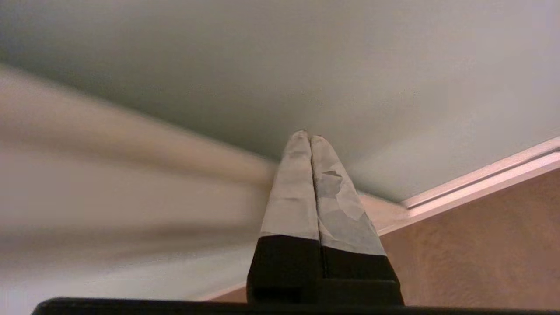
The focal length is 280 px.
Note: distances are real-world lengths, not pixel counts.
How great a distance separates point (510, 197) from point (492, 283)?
207 mm

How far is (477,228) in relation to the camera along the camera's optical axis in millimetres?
686

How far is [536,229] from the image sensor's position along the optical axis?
640mm

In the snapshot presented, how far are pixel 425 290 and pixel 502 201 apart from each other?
0.29 m

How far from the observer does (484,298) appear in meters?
0.65

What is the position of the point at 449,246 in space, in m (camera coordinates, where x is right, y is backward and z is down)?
(0.421, -0.702, 0.218)

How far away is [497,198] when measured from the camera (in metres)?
0.68

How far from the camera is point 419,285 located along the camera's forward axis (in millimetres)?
711

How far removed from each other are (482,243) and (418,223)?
0.15m

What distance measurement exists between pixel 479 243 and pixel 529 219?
11.9 cm

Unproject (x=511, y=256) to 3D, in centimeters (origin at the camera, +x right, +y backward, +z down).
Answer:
(53.4, -64.9, 22.5)

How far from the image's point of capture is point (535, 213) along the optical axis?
2.120ft

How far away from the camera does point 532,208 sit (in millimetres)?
650

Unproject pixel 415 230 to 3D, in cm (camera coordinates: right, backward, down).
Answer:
(35.3, -74.0, 18.7)

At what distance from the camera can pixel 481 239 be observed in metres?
0.68

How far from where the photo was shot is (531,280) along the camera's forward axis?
62.6 centimetres
